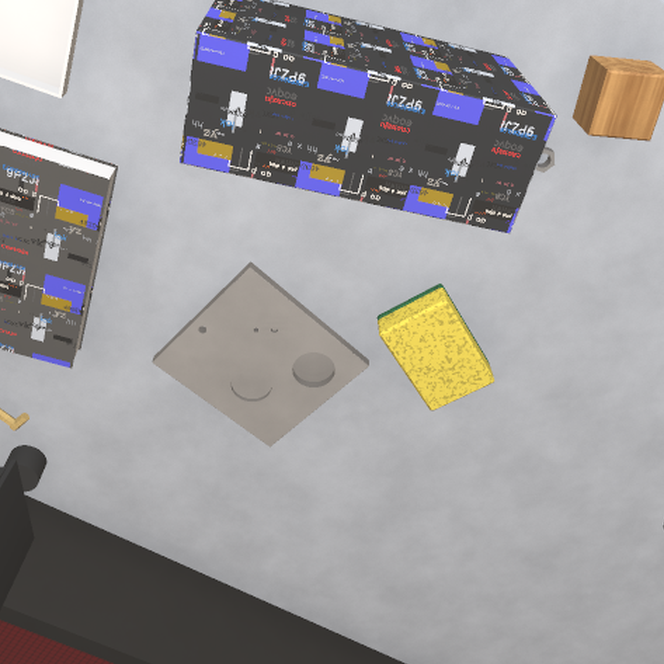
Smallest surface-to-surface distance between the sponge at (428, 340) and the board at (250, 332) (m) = 0.027
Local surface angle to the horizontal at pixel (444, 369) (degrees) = 0
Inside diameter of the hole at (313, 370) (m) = 0.037
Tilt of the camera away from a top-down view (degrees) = 32
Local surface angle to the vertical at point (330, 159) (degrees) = 90
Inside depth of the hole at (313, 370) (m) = 0.008
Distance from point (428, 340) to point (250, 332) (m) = 0.148
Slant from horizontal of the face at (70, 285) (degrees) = 0
